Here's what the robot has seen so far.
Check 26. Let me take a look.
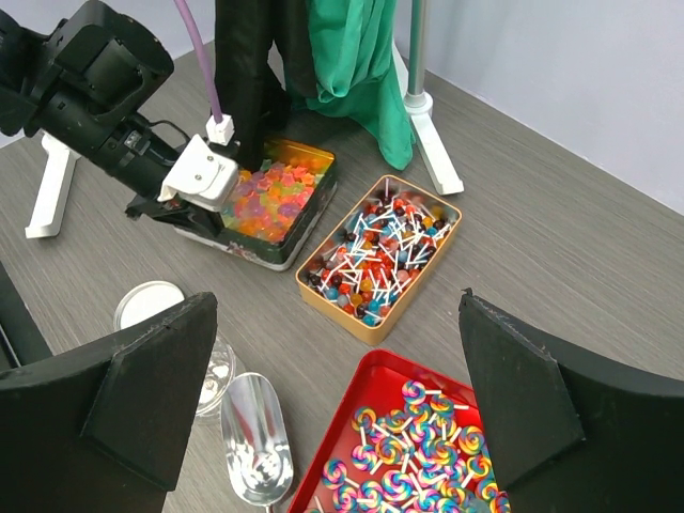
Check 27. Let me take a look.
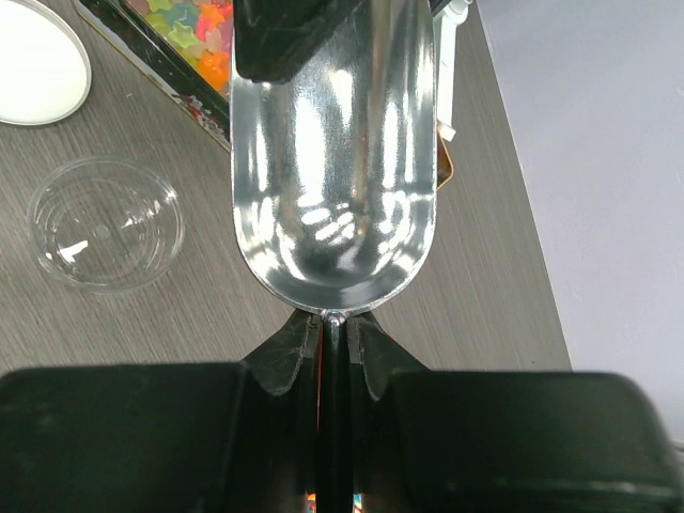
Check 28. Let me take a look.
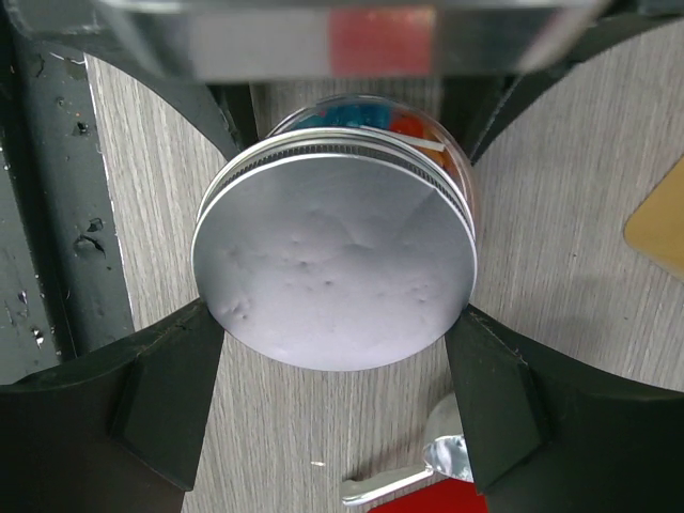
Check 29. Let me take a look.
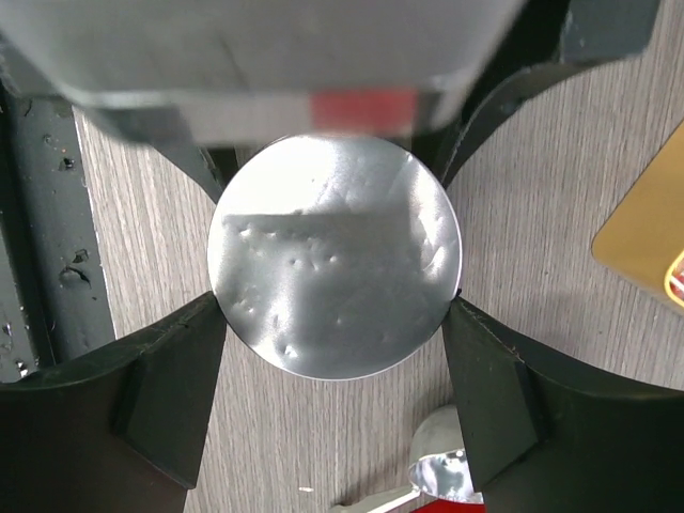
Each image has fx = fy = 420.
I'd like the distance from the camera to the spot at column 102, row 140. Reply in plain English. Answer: Along the camera's viewing axis, the spot at column 102, row 140 is 18.8 cm out.
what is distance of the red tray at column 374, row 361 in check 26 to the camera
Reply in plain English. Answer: From the lens, the red tray at column 374, row 361 in check 26 is about 43.6 cm away.
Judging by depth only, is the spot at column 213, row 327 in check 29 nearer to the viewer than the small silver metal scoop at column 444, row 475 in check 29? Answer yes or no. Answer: yes
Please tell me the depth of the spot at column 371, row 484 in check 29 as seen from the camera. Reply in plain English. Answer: Looking through the camera, the spot at column 371, row 484 in check 29 is about 25.6 cm away.
